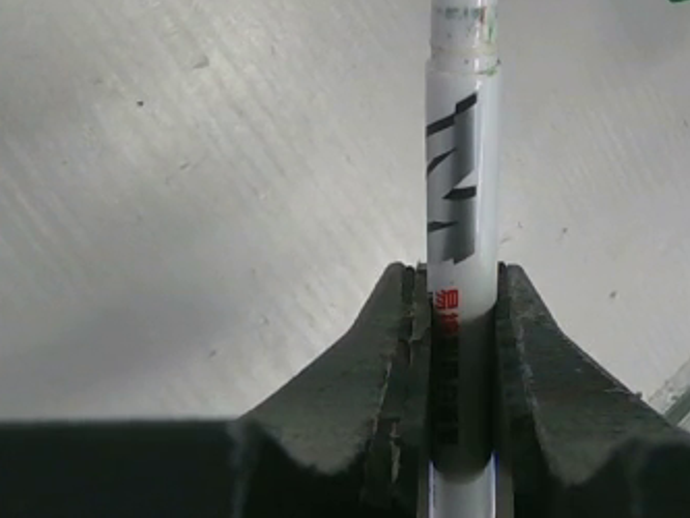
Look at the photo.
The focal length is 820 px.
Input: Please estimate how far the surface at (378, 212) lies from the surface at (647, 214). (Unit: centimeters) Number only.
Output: 9.6
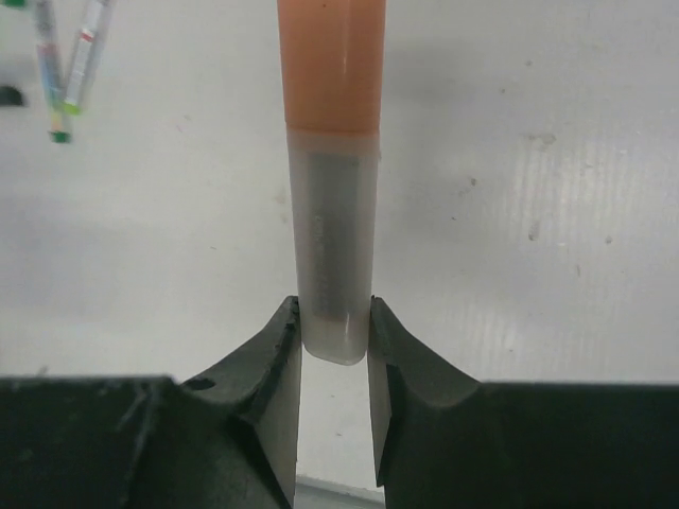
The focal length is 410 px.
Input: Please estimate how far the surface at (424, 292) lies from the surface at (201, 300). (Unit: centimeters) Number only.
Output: 15.8
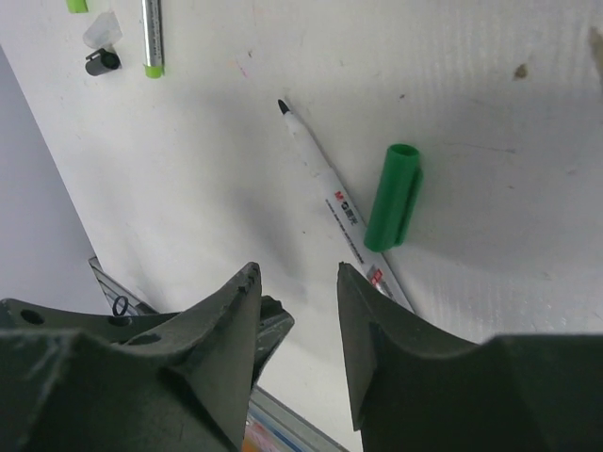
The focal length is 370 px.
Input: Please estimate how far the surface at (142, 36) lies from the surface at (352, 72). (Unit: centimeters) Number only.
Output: 15.6
